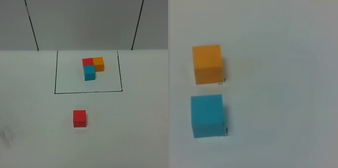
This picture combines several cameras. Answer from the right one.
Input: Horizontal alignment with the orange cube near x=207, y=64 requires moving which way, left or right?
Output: left
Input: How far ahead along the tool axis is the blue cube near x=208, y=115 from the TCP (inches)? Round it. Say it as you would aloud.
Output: nine inches
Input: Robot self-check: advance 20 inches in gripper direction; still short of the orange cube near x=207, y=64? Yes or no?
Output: no
